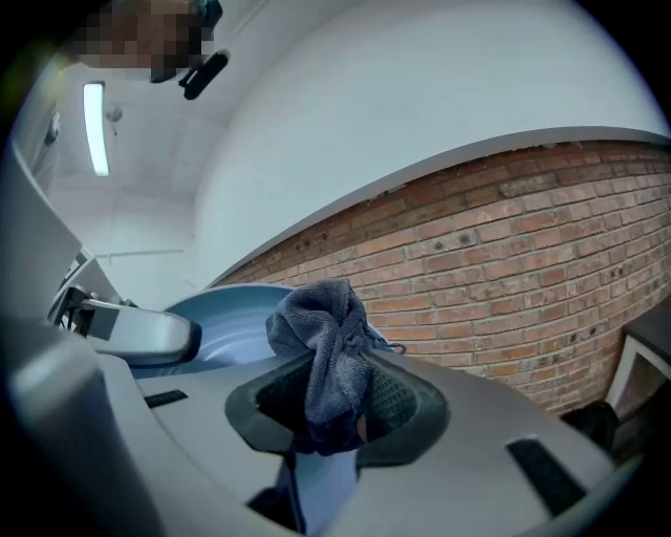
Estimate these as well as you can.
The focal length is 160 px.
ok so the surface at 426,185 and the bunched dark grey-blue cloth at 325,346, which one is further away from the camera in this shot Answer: surface at 426,185
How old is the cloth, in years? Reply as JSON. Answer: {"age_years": null, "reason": "can't tell from the photo"}
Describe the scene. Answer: A gripper at the bottom of the view holds a bunched grey-blue cloth, with a round blue container behind it. A brick wall with a white wall above it fills the right side. A lit ceiling light is at the upper left, near a pixelated area at the top.
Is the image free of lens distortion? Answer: No, strong fisheye distortion
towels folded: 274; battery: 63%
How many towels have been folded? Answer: 274 towels
